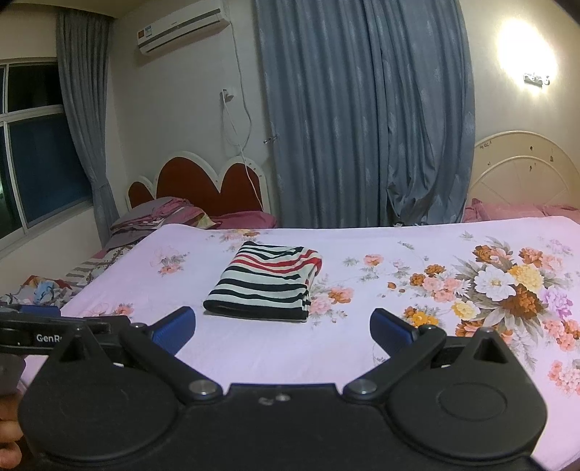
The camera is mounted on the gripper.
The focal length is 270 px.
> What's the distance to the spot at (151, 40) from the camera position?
Looks like 1523 mm.
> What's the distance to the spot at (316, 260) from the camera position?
Looks like 679 mm.
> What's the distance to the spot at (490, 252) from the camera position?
Looks like 607 mm.
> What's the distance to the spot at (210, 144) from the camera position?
Looks like 1954 mm.
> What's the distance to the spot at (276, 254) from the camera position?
Looks like 723 mm.
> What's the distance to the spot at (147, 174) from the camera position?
Looks like 2133 mm.
